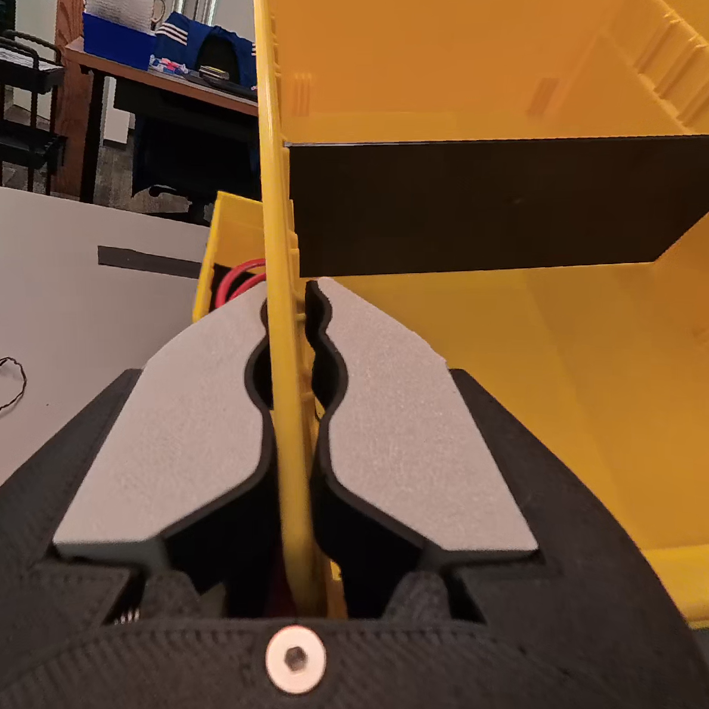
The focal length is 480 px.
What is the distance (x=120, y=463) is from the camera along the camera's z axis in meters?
0.072

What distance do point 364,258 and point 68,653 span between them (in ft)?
0.594

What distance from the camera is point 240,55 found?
6.829ft

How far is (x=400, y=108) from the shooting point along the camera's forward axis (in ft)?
0.953

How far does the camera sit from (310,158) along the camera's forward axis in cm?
16.2

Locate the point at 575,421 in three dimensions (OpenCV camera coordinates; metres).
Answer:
(0.086, 0.025, 0.208)

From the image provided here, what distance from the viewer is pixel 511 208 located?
0.664 ft

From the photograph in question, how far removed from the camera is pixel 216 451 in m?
0.075

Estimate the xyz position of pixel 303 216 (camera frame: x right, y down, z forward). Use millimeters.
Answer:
(-22, -55, 184)

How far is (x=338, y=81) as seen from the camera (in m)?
0.270

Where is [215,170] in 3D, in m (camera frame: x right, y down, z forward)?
(-0.630, -0.824, 2.006)

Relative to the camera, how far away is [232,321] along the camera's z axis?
0.342ft

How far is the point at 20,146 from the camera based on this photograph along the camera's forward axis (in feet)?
5.371
